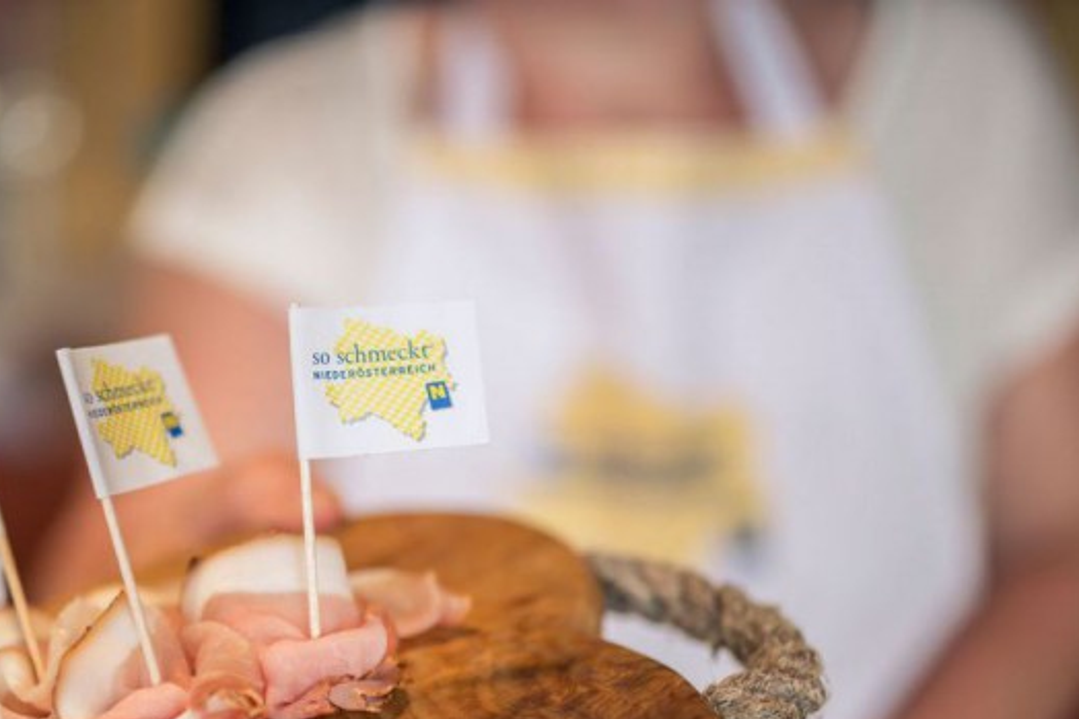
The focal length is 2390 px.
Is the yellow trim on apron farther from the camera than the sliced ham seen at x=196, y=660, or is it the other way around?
yellow trim on apron

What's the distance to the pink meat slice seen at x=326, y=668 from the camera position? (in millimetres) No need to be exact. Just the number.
608

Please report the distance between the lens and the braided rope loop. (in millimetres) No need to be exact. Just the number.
619

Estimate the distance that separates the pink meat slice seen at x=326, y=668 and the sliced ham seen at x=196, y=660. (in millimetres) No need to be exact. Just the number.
34

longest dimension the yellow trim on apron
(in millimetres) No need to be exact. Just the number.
248

